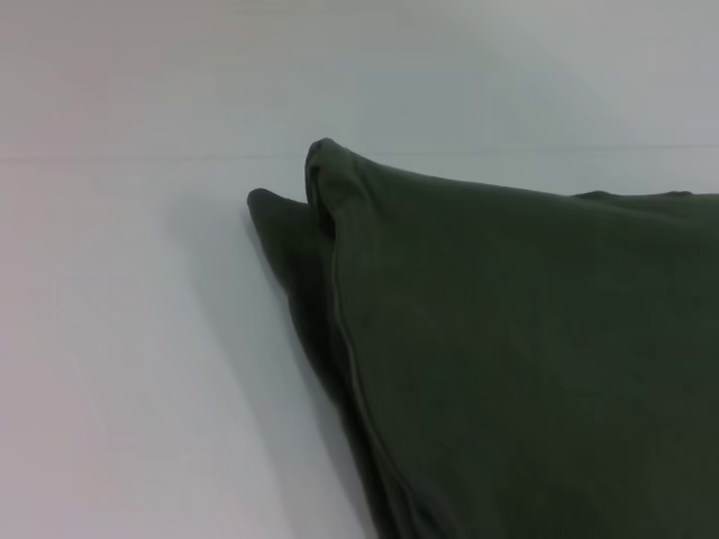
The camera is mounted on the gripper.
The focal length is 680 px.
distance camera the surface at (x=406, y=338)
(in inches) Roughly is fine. Depth: 11 in.
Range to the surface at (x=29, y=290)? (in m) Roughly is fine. Depth: 0.27 m.
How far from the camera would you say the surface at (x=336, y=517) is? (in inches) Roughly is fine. 9 in from the camera.
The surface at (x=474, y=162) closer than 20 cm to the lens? No
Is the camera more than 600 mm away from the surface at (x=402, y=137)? No
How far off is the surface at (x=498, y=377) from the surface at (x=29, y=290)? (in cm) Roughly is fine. 19 cm
